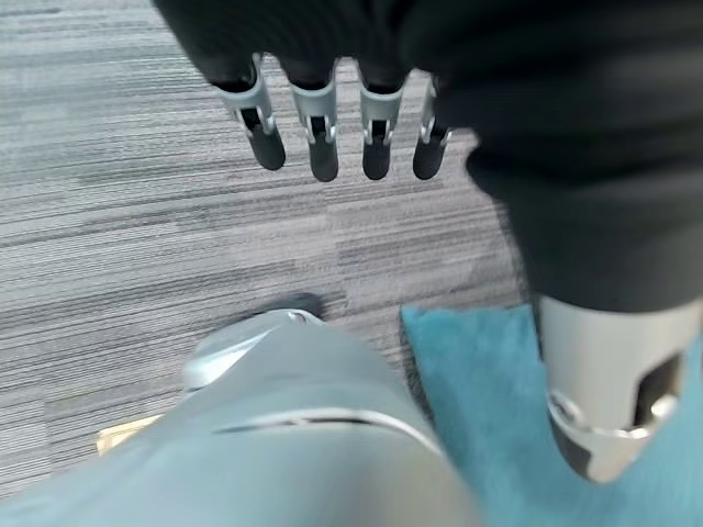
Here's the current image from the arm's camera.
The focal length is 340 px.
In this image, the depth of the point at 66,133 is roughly 55 centimetres.
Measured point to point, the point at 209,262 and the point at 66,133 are 31 centimetres apart.
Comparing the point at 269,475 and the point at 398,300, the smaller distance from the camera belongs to the point at 269,475.
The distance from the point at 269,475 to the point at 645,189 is 14 centimetres.
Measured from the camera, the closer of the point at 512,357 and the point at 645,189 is the point at 645,189.
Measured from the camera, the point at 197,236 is 56 centimetres away.
